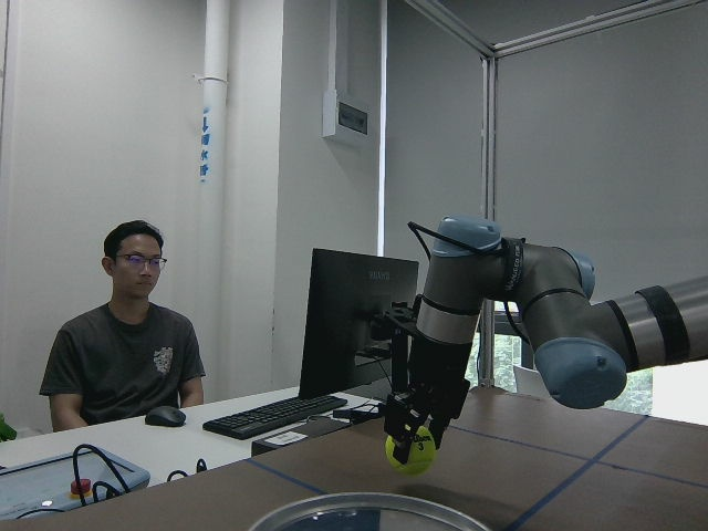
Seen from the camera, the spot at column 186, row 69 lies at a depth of 2.70 m.
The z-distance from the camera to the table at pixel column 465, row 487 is 0.71 m.
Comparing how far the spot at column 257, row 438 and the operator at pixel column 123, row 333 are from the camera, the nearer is the spot at column 257, row 438.
